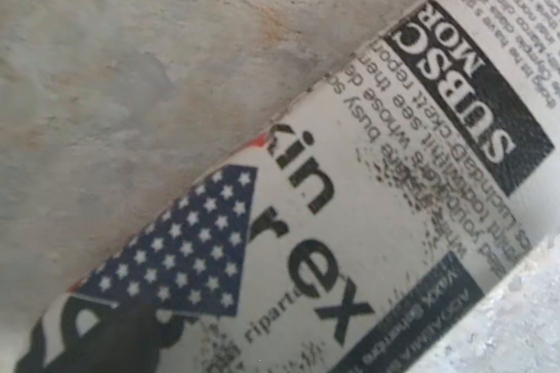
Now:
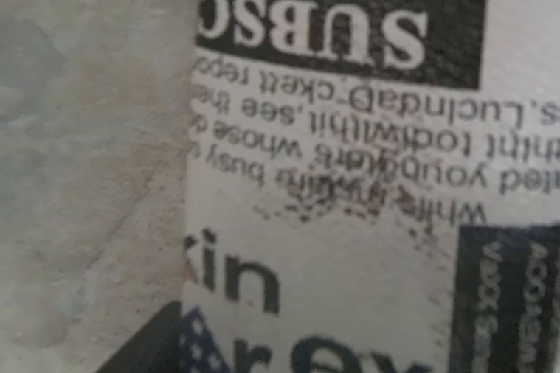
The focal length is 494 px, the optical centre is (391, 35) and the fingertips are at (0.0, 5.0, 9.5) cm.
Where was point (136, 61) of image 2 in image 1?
[232, 95]
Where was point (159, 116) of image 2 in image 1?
[242, 139]
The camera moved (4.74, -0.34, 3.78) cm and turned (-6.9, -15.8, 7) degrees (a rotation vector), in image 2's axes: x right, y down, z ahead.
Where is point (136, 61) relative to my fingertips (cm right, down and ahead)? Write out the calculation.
Same point in image 1: (232, 95)
Lens distortion: small
Without the rotation = (232, 95) rotated by (6.9, 15.8, -7) degrees = (378, 43)
Parallax in x = 378 − 136 = 242 px
Pixels from centre = 378 − 391 = -13 px
Depth = (focal length × move right − pixels from centre × move ahead) ÷ parallax = (494 × 4.74 − (-13) × 3.78) ÷ 242 = (2341.56 − (-49.14)) ÷ 242 = 2390.7 ÷ 242 = 9.9 cm
Right of the camera = (x − centre x) × depth ÷ focal length = (136 − 391) × 9.9 ÷ 494 = -5.1 cm
Down from the camera = (y − centre y) × depth ÷ focal length = (61 − 35) × 9.9 ÷ 494 = 0.5 cm
From the fingertips = (right, down, depth) − fingertips = (-5.1, 0.5, 9.9) − (0.0, 5.0, 9.5) = (-5.1, -4.5, 0.4) cm
Is that point where the fingertips would close? no
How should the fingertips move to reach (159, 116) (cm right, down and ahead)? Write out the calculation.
Same point in image 1: (242, 139)
Lens distortion: small
Without the rotation = (242, 139) rotated by (6.9, 15.8, -7) degrees = (393, 83)
Parallax in x = 393 − 159 = 234 px
Pixels from centre = 393 − 391 = 2 px
Depth = (focal length × move right − pixels from centre × move ahead) ÷ parallax = (494 × 4.74 − 2 × 3.78) ÷ 234 = (2341.56 − 7.56) ÷ 234 = 2334 ÷ 234 = 10.0 cm
Right of the camera = (x − centre x) × depth ÷ focal length = (159 − 391) × 10.0 ÷ 494 = -4.7 cm
Down from the camera = (y − centre y) × depth ÷ focal length = (116 − 35) × 10.0 ÷ 494 = 1.6 cm
From the fingertips = (right, down, depth) − fingertips = (-4.7, 1.6, 10.0) − (0.0, 5.0, 9.5) = (-4.7, -3.4, 0.5) cm
Is that point where the fingertips would close? no
